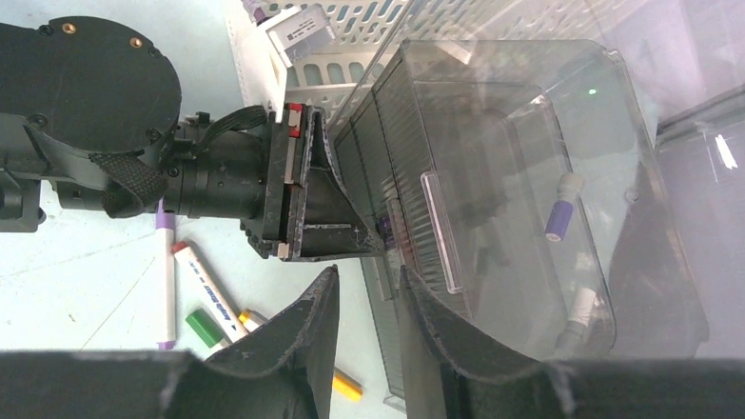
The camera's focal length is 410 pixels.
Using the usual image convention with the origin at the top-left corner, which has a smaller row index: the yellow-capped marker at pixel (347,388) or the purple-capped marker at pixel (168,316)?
the purple-capped marker
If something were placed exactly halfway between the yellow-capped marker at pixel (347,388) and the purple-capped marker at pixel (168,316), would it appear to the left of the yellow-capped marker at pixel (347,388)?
yes
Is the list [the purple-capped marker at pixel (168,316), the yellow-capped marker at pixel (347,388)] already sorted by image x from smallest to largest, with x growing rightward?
yes
